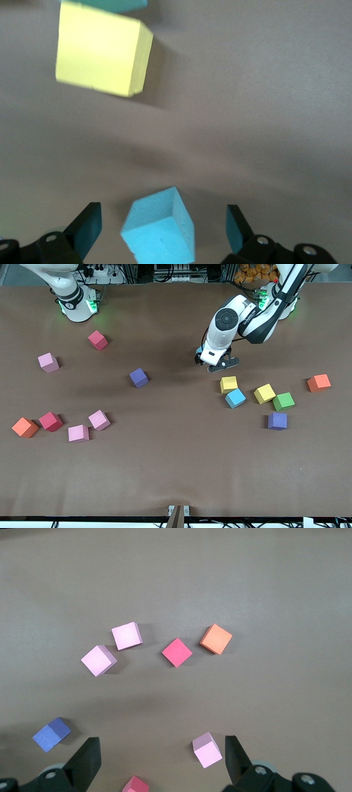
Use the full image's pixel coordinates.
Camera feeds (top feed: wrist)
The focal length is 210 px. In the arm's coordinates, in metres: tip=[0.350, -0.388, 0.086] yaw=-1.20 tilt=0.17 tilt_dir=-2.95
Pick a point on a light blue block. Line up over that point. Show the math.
Light blue block: pixel (159, 233)
Going straight down, the gripper lands at: (171, 166)
Offset right in the image: about -0.010 m
Offset up in the image: about -0.051 m
Image right, in the arm's axes = (cos(yaw), sin(yaw)) = (cos(-1.20), sin(-1.20)) = (0.362, -0.932)
Image up, in the arm's axes = (-sin(yaw), cos(yaw)) = (0.932, 0.362)
Move = offset right * image right + offset up * image up = -0.010 * (0.362, -0.932) + (-0.051) * (0.932, 0.362) = (-0.051, -0.009) m
Target = tip + move = (0.350, -0.388) + (-0.051, -0.009) = (0.299, -0.397) m
Length of the move = sqrt((-0.051)^2 + (-0.009)^2) = 0.052 m
Already lined up (within 0.02 m)? 0.052 >= 0.02, so no
